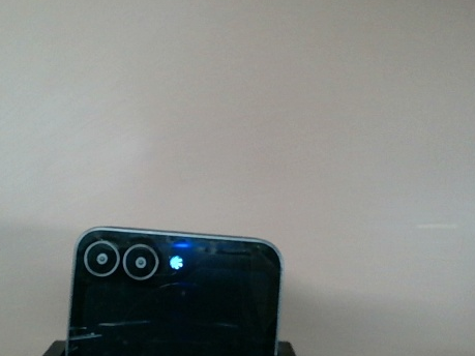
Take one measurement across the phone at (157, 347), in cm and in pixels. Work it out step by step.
Actual span ~ 7.4 cm
Edge pixels: (67, 341), (274, 355)
Span in pixels = sqrt((274 - 67)**2 + (355 - 341)**2) = 207 px
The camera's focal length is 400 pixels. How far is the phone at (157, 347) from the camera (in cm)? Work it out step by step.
Distance = focal length * actual span / span in pixels = 400 * 7.4 / 207 = 14.3 cm
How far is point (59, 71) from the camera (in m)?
0.234
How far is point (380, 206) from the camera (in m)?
0.250
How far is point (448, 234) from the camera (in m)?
0.254
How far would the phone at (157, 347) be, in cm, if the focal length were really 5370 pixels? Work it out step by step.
Distance = focal length * actual span / span in pixels = 5370 * 7.4 / 207 = 192.0 cm
